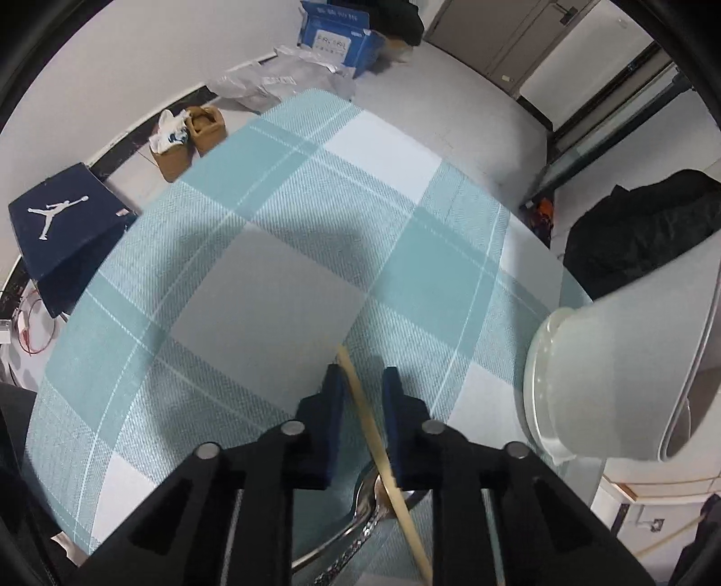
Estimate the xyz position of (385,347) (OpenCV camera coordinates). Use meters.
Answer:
(0.011, 0.016, 0.114)

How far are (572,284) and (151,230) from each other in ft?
0.875

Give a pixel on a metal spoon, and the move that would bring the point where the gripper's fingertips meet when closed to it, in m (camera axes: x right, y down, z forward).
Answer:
(367, 504), offset (0.003, 0.044, -0.039)

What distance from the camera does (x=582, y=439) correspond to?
9.2 centimetres

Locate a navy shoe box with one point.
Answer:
(62, 225)

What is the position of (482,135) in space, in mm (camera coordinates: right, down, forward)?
(466, -659, 838)

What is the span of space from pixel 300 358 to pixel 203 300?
0.045m

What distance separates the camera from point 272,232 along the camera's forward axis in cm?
11.2

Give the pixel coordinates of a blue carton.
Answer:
(335, 35)

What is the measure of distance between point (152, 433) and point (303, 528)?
0.228ft

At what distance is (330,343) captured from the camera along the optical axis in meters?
0.108

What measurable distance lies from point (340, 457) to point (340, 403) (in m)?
0.027

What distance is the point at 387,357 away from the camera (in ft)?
0.371

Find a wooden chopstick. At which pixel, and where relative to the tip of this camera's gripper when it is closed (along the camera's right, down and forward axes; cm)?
[360,400], offset (0.0, 0.1, -2.7)

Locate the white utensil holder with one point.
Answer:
[608,369]

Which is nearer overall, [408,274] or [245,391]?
[245,391]

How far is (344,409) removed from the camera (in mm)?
102

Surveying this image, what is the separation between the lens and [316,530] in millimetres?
85

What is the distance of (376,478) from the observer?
96 mm

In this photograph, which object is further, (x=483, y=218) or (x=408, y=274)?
(x=483, y=218)

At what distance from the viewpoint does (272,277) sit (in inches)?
4.22

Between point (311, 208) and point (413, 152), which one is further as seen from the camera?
point (413, 152)

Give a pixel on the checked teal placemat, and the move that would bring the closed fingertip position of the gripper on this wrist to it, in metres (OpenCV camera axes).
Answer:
(270,270), offset (-0.036, -0.050, -0.023)
